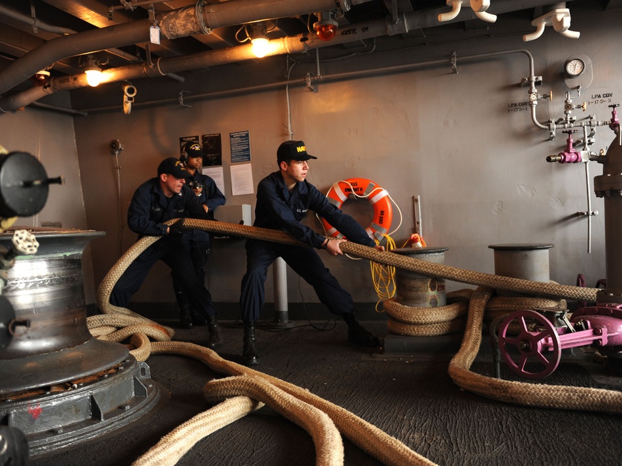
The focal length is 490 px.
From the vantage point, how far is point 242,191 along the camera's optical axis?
16.4 feet

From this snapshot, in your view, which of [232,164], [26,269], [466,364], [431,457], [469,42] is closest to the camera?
[431,457]

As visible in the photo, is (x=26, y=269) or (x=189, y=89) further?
(x=189, y=89)

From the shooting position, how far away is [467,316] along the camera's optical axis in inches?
125

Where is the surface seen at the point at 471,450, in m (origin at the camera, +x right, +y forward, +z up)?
(0.60, 1.81, -0.81)

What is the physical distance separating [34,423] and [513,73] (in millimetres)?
4180

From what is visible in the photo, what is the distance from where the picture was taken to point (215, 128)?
5.06 meters

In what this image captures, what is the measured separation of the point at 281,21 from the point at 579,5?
2.48 m

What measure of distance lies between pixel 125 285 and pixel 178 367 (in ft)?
4.38

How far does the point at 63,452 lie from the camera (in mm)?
1979

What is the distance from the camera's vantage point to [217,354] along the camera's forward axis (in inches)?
131

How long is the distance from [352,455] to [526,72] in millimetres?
3595

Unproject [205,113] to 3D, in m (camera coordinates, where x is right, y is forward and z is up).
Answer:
(-1.11, 5.10, 1.26)

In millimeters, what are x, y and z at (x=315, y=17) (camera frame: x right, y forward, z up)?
(41, 4051, 1795)

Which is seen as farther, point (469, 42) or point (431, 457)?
point (469, 42)

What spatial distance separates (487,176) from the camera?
4.27m

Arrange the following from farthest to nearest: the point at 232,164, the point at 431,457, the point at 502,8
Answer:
the point at 232,164, the point at 502,8, the point at 431,457

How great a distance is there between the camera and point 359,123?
4.59 meters

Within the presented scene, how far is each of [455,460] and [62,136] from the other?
5.35 m

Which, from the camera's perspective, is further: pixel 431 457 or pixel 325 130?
pixel 325 130

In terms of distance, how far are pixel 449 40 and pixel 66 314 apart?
371cm

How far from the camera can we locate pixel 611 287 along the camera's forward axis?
250cm

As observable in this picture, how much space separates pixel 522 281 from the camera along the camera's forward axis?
2935 millimetres
